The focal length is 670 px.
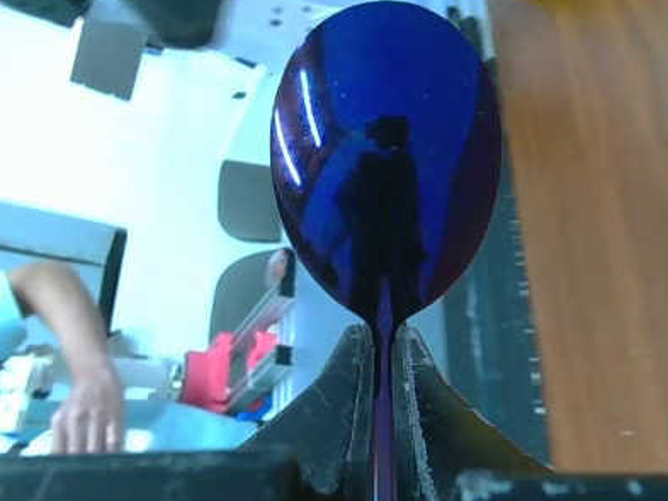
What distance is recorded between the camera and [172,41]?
0.453 ft

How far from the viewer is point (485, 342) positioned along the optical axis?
53.9 cm

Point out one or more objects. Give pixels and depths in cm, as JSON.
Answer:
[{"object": "glossy blue-purple spoon", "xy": [383, 174], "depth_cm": 11.9}]

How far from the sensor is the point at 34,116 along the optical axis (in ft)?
8.755

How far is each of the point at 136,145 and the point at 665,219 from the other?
2595mm

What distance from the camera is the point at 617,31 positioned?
469 millimetres

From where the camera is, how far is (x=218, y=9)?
141 mm

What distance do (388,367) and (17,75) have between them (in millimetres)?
2920

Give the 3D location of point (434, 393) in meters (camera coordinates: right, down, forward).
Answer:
(0.016, 0.022, 0.103)

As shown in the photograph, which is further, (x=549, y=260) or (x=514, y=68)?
(x=514, y=68)

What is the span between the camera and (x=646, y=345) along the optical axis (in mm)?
387

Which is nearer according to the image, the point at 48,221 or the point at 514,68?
the point at 514,68

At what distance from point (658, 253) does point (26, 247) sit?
272.1 cm

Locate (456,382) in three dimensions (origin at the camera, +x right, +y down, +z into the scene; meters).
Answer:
(0.105, 0.113, 0.563)

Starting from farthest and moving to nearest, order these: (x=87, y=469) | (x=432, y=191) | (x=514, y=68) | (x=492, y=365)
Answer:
(x=514, y=68), (x=492, y=365), (x=432, y=191), (x=87, y=469)

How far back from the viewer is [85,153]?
269.8 centimetres

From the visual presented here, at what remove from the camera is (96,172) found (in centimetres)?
269.6

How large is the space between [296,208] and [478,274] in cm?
46.3
